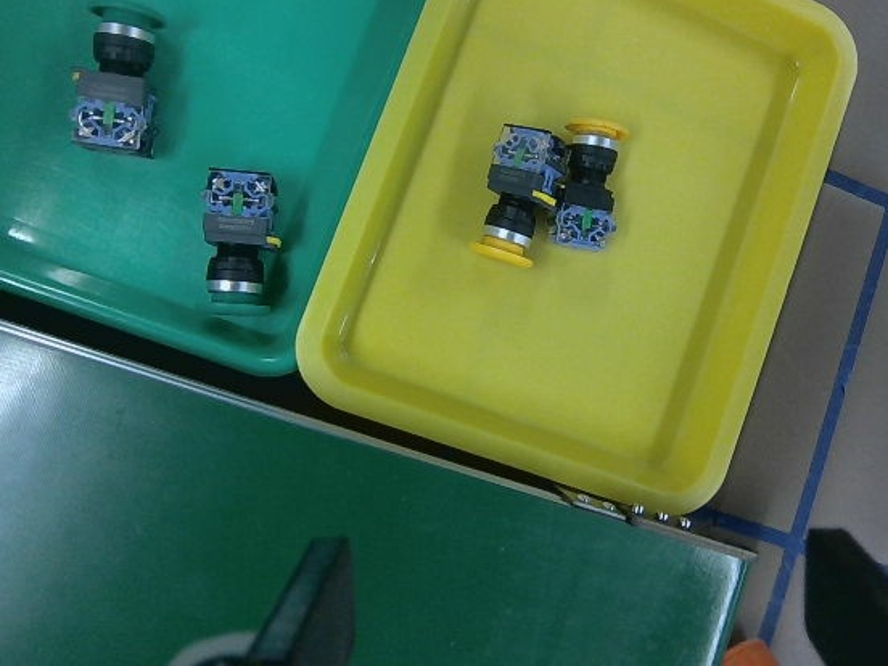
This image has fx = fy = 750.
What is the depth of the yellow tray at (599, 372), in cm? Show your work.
Real span: about 25.9 cm
Edges: (380, 123), (795, 261)
Span in the image = sqrt((795 - 380)^2 + (261 - 123)^2) = 437 px
Distance = focal length * real span / span in the image = 750 * 25.9 / 437 = 44.5 cm
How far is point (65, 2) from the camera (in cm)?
40.9
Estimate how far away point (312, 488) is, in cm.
36.3
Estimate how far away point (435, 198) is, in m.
0.445
